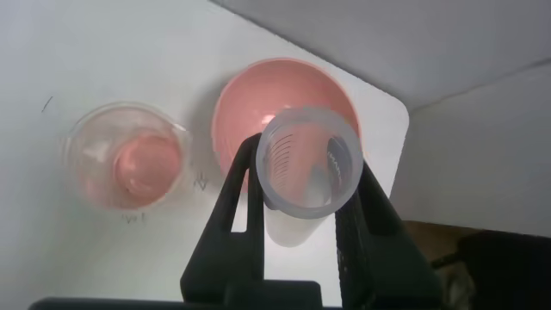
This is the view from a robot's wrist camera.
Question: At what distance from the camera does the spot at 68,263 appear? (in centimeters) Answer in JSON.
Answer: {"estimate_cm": 26.7}

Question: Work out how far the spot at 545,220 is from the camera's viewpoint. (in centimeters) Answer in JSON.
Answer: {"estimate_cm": 53.5}

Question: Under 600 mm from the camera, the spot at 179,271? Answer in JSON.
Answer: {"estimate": true}

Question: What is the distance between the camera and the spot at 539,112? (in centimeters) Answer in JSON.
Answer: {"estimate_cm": 31.2}

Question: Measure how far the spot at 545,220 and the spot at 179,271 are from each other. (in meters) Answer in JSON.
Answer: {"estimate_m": 0.669}

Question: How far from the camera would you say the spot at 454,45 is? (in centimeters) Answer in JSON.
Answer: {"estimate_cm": 28.0}

